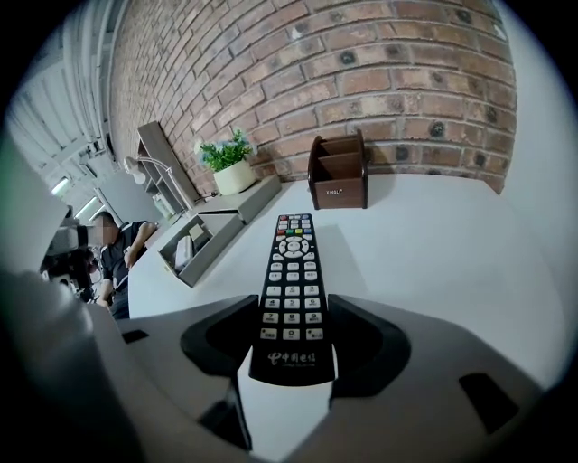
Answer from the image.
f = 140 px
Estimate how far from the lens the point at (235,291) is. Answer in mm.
185
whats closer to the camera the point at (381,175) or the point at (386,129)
point at (386,129)
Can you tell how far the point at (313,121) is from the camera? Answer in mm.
297
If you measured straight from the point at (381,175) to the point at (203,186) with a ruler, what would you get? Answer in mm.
869
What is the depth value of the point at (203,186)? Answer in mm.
709
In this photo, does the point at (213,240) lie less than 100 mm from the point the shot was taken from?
No
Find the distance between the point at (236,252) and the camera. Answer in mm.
254
